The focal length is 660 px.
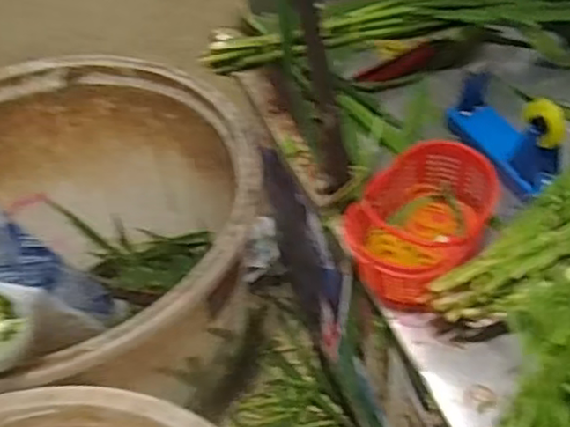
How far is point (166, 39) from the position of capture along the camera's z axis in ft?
8.717

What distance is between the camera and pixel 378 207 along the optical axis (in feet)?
2.683

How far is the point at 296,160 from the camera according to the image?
0.951m

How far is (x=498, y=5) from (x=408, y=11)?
0.428ft

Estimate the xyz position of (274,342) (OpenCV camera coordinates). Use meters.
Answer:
(-0.018, 0.316, 1.647)

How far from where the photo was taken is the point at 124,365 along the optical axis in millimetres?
1129

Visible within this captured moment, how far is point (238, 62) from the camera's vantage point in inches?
35.97

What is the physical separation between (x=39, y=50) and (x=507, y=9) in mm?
2166

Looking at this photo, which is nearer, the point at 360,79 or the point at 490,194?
the point at 490,194

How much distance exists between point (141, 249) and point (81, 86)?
463mm

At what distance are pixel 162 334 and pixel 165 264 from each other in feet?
2.465

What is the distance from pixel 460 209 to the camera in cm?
83.7

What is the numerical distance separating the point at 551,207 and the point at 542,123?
0.105 m

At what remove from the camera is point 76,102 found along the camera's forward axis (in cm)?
159.7

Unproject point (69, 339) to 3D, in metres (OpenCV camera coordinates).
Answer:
(-0.334, 0.205, 1.162)

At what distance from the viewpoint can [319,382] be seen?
153.2 centimetres

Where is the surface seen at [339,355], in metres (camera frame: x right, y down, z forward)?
(0.106, 0.268, 1.246)

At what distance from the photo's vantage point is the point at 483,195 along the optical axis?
0.789m

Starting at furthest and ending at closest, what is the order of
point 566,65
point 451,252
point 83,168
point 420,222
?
1. point 83,168
2. point 566,65
3. point 420,222
4. point 451,252

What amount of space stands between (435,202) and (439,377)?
244mm

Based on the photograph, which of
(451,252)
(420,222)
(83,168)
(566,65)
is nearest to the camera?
(451,252)

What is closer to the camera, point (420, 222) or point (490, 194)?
point (490, 194)
